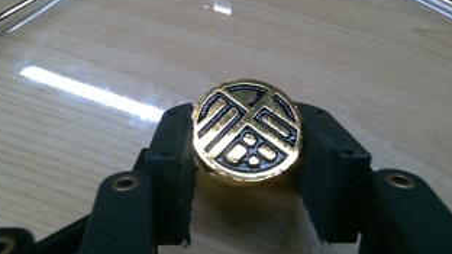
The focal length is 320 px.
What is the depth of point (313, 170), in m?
0.079
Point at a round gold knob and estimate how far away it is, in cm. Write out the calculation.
Position in the image: (247, 116)
Endpoints: (192, 134), (299, 128)
Span in the image = sqrt((299 - 192)^2 + (134 - 128)^2) = 107 px
True span: about 2.9 cm
Distance from the camera = focal length * true span / span in the image = 320 * 2.9 / 107 = 8.7 cm
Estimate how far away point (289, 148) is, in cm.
8.2
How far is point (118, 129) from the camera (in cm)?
12.3
